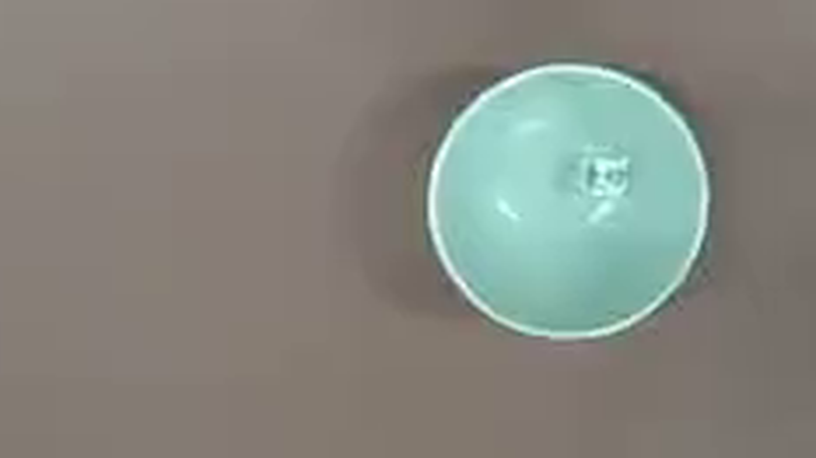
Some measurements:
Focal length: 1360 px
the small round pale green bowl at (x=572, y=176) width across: 12 centimetres.
